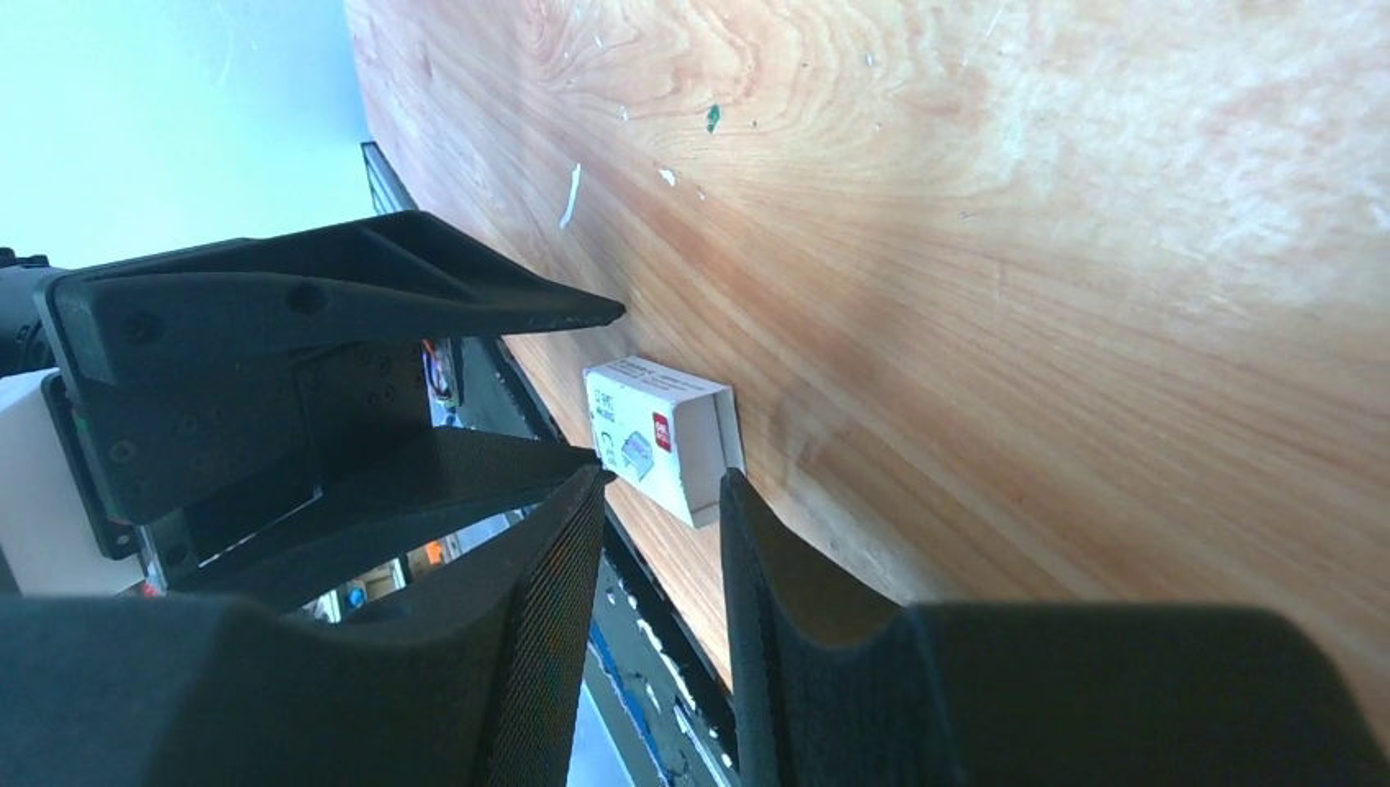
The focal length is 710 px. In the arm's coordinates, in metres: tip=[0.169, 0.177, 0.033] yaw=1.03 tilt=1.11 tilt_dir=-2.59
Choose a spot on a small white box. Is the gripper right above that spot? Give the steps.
Small white box: pixel (663, 417)
Going straight down, the gripper lands at: (755, 453)
Gap right in the image ≈ -0.013 m
Gap up in the image ≈ 0.008 m
Image right, in the arm's axes = (cos(yaw), sin(yaw)) = (cos(1.03), sin(1.03)) = (0.515, 0.857)
Image up, in the arm's axes = (-sin(yaw), cos(yaw)) = (-0.857, 0.515)
Move = gap right × image right + gap up × image up = -0.013 × (0.515, 0.857) + 0.008 × (-0.857, 0.515) = (-0.014, -0.007) m
New position = tip + move = (0.169, 0.177) + (-0.014, -0.007) = (0.155, 0.170) m
Distance to move = √((-0.014)² + (-0.007)²) = 0.016 m
Lined up (within 0.02 m)? 0.016 < 0.02, so yes
